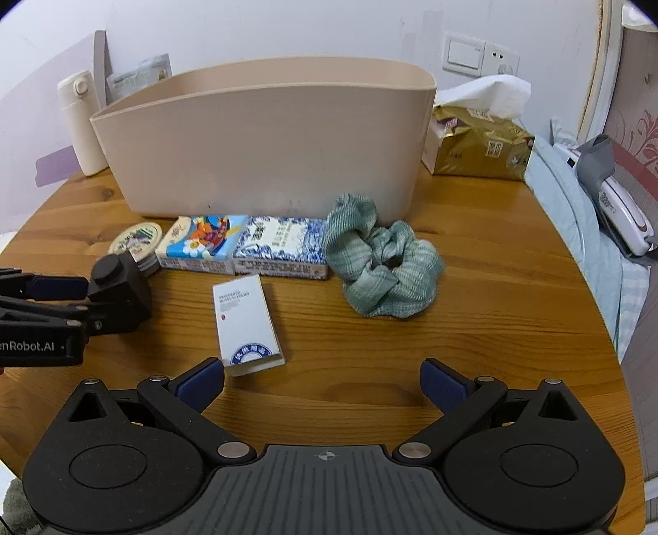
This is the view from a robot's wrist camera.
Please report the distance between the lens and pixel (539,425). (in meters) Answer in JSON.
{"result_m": 0.056}
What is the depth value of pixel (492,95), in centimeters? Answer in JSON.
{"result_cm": 27.0}
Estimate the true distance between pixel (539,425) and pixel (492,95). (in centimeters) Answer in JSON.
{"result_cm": 36.9}
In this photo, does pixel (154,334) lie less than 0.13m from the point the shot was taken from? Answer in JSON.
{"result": false}
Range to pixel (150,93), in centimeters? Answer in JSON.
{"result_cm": 25.7}
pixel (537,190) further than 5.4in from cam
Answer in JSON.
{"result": true}
